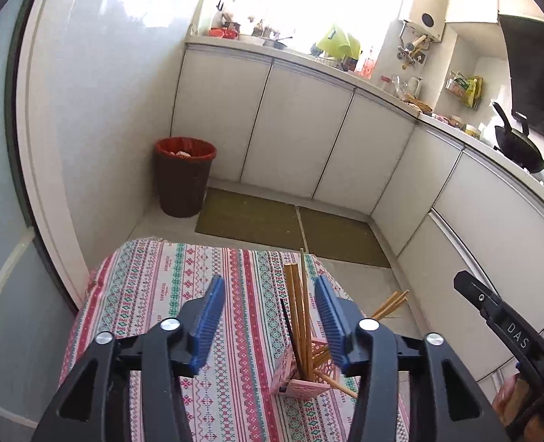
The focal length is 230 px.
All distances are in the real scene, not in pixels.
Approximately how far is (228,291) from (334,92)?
3.130 ft

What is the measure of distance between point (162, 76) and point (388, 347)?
962mm

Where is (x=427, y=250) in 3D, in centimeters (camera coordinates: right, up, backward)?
(67.4, -12.7, -83.4)

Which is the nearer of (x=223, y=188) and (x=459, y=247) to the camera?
(x=459, y=247)

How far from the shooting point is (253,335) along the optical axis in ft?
1.250

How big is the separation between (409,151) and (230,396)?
1282 millimetres

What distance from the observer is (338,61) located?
1.183m

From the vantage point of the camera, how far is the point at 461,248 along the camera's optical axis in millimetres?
651

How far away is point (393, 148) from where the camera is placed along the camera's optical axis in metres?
1.082

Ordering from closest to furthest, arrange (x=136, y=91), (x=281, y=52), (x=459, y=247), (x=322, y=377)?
(x=322, y=377) → (x=136, y=91) → (x=459, y=247) → (x=281, y=52)

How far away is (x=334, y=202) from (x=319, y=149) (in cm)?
34.4

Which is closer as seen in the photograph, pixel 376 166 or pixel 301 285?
pixel 301 285

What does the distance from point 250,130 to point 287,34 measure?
2.865ft

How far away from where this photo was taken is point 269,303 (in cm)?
44.5

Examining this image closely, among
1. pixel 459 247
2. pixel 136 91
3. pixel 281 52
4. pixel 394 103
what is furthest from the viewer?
pixel 394 103

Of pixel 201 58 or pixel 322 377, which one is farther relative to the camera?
pixel 201 58

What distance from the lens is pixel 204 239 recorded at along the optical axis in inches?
35.88

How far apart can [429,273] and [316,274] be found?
2.023 ft

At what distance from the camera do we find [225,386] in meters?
0.288

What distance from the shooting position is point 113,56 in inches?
13.23

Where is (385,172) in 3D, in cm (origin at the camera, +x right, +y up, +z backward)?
(63.5, 27.2, -116.9)

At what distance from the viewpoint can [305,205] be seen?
1311 millimetres

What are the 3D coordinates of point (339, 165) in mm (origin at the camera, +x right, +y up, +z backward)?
(351, 289, -1150)
